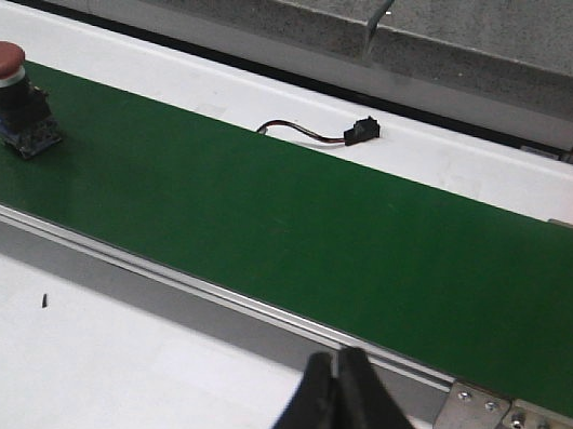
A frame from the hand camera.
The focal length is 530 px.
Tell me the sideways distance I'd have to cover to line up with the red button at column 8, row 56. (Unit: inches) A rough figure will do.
9 inches to the left
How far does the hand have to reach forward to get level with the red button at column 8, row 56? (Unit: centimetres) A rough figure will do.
28 centimetres
